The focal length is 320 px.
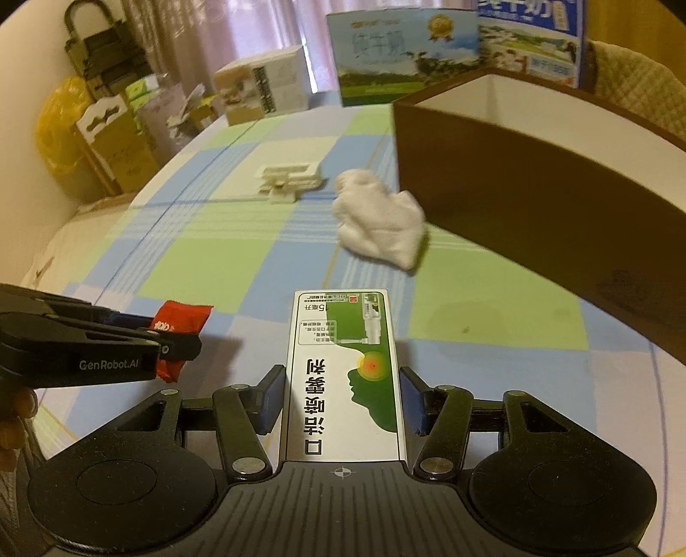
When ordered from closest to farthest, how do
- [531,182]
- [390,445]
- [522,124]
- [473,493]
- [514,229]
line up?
[473,493]
[390,445]
[531,182]
[514,229]
[522,124]

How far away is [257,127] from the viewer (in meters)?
0.555

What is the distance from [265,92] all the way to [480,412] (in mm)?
660

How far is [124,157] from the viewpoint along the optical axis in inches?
38.93

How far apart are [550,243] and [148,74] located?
85.92 inches

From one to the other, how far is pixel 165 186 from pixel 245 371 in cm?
41.7

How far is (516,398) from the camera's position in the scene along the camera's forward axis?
8.0cm

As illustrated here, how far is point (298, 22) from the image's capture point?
3.506ft

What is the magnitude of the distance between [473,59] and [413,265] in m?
0.478

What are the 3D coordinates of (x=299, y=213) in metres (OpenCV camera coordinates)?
(-0.049, -0.092, 0.347)

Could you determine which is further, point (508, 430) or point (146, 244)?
point (146, 244)

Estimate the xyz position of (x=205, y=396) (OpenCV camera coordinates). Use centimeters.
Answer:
(-10.3, 7.5, 21.8)

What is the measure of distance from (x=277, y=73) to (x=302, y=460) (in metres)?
0.640

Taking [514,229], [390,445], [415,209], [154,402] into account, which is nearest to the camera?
[154,402]

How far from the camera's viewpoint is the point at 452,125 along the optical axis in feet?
0.680

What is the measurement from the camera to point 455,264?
0.867 feet

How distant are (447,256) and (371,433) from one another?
7.74 inches

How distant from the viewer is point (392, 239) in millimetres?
256

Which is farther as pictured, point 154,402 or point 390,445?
point 390,445

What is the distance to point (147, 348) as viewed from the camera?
4.88 inches

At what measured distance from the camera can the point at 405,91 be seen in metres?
0.510

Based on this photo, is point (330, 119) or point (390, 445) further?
point (330, 119)

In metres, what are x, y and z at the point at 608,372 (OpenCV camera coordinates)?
(0.198, 0.057, 0.174)
